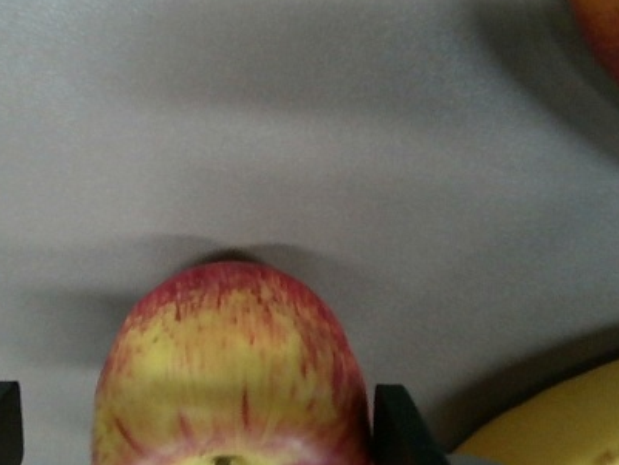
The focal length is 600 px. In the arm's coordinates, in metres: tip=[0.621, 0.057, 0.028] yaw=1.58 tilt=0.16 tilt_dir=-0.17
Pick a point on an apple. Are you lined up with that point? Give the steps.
Apple: pixel (232, 427)
Where the gripper would land: (197, 416)
Offset right in the image ~ 0.011 m
Offset up in the image ~ 0.019 m
Image right, in the arm's axes = (cos(yaw), sin(yaw)) = (cos(1.58), sin(1.58)) = (-0.009, 1.000)
Image up, in the arm's axes = (-sin(yaw), cos(yaw)) = (-1.000, -0.009)
Move = offset right * image right + offset up * image up = 0.011 * (-0.009, 1.000) + 0.019 * (-1.000, -0.009) = (-0.019, 0.011) m
New position = tip + move = (0.621, 0.057) + (-0.019, 0.011) = (0.602, 0.068) m
Length of the move = sqrt((-0.019)**2 + 0.011**2) = 0.022 m
Lined up (within 0.02 m)? 0.022 >= 0.02, so no
